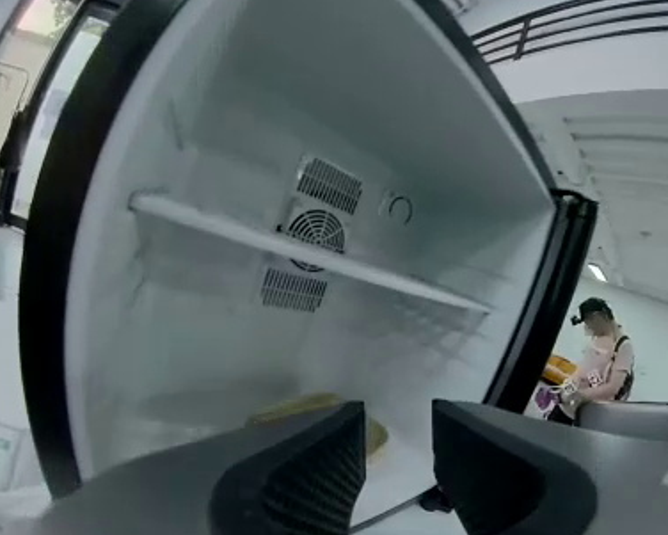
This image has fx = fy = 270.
Q1. the spot at pixel 631,324 or the shelf near 306,255 nearer to camera
A1. The shelf near 306,255.

Q2. the spot at pixel 585,59 or the spot at pixel 555,287 nearer to camera
A2. The spot at pixel 555,287.

Q3. the spot at pixel 219,91 or the spot at pixel 182,251 nearer to camera
A3. The spot at pixel 219,91.

Q4. the spot at pixel 597,351 or the spot at pixel 267,208 nearer to camera
A4. The spot at pixel 267,208.

Q5. Could you work out the distance between the shelf near 306,255 and the spot at pixel 219,91?
A5. 193 millimetres.

